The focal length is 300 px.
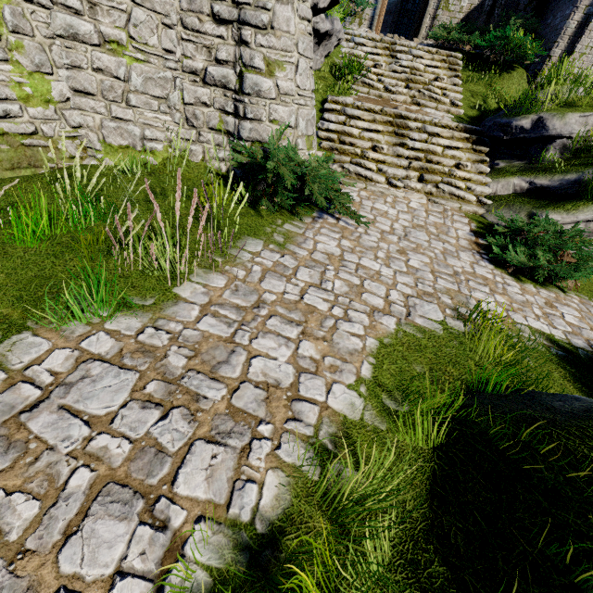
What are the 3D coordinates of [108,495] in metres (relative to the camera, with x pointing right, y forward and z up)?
(-1.10, 1.74, -1.17)

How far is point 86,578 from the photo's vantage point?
1460 millimetres

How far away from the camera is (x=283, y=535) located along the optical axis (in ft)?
5.85

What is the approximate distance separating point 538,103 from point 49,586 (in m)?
11.5

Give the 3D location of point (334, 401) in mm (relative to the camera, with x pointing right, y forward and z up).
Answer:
(343, 2645, -938)

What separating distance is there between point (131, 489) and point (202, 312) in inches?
65.9

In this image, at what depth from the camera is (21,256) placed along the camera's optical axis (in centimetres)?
330

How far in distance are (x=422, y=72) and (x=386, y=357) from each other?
1136 cm

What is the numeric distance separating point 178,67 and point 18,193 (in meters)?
3.63

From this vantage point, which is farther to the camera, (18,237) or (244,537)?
(18,237)

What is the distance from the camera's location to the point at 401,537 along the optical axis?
197 centimetres

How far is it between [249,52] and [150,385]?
19.5 ft

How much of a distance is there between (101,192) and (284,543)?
18.1 feet

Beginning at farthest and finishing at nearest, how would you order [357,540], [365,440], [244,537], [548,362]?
[548,362]
[365,440]
[357,540]
[244,537]

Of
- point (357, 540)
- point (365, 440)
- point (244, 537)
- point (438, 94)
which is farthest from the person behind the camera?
point (438, 94)

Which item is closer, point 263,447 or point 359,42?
point 263,447

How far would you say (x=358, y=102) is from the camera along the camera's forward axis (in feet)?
28.3

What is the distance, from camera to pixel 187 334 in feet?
9.36

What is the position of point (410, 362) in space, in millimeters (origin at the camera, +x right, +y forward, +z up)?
(1296, 3385, -756)

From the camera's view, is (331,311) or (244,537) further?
(331,311)

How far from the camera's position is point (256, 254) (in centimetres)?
427

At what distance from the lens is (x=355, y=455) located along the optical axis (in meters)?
2.36

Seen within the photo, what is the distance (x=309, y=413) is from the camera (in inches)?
96.2
